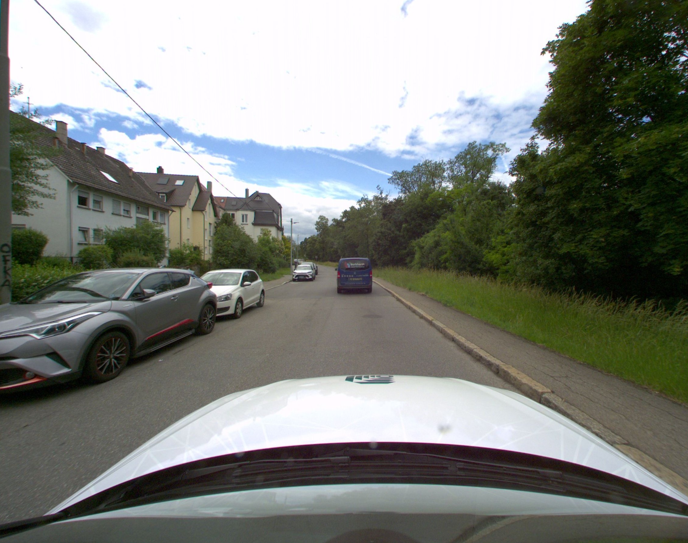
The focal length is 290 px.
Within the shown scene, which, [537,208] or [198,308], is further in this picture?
[537,208]

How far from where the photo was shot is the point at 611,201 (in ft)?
21.5

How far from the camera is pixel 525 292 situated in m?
8.95

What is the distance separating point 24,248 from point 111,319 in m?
18.9

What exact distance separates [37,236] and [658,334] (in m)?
26.3

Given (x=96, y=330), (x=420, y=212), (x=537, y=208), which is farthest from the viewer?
(x=420, y=212)

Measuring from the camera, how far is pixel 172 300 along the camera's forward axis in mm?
5711

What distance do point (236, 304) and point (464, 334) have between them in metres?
6.38

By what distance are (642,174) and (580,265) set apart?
3.29 m

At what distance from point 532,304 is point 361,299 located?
21.2 ft

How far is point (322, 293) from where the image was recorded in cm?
1516

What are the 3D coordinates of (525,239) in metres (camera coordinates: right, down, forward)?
(6.13, -1.05, 9.44)

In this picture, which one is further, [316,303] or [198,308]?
[316,303]

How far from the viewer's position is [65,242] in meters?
23.4

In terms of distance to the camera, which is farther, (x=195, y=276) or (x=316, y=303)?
(x=316, y=303)

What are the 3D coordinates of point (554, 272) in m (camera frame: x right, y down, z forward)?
(6.55, 0.03, 8.68)

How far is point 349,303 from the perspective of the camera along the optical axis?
1150 centimetres

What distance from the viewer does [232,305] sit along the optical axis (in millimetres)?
8637

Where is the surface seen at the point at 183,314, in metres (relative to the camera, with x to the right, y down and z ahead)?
(-3.09, 0.83, 6.02)

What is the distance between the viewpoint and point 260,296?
37.3 ft

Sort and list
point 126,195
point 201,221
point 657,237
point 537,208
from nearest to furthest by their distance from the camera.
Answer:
point 657,237 → point 537,208 → point 126,195 → point 201,221

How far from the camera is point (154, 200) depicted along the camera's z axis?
34728 mm

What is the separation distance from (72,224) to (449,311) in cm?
2837
